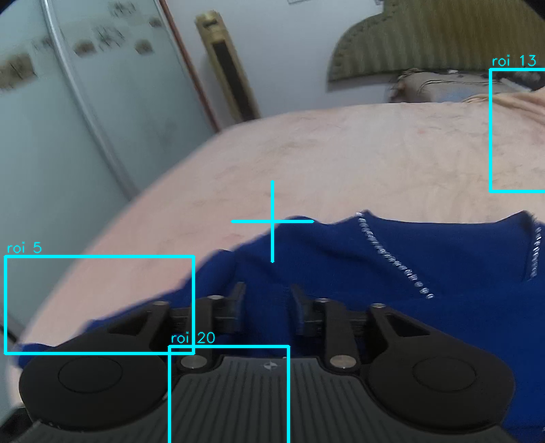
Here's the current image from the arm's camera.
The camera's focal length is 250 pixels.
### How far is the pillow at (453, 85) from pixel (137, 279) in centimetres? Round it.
113 cm

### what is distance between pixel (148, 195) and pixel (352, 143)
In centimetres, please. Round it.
45 cm

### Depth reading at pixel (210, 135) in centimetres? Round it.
145 cm

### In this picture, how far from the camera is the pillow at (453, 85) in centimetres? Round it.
66 cm

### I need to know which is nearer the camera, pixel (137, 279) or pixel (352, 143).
pixel (137, 279)

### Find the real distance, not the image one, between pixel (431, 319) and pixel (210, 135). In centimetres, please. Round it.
154 cm

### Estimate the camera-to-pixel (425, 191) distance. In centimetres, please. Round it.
26 cm

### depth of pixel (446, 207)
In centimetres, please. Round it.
23 cm

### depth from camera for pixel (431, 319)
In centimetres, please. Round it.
13 cm

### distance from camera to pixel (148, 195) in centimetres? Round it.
54 cm

